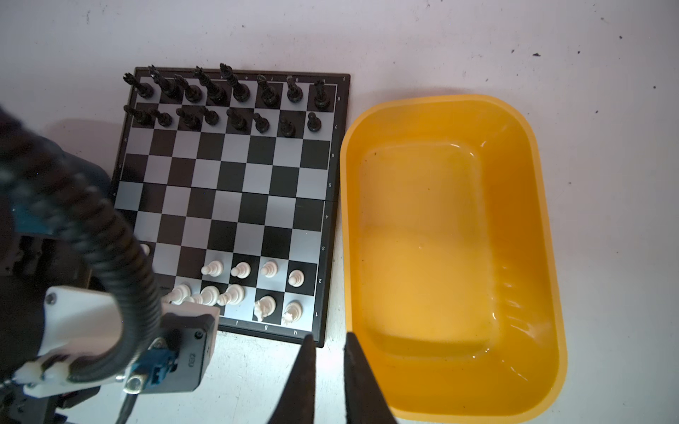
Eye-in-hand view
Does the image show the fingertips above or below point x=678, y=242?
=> below
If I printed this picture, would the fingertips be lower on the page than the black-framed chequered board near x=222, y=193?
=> yes
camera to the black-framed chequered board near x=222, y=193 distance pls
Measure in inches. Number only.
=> 10.8
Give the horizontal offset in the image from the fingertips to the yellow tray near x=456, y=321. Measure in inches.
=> right 5.3
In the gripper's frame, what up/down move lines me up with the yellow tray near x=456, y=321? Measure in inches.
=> down 4.6
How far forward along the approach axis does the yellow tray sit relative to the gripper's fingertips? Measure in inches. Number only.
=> 4.2
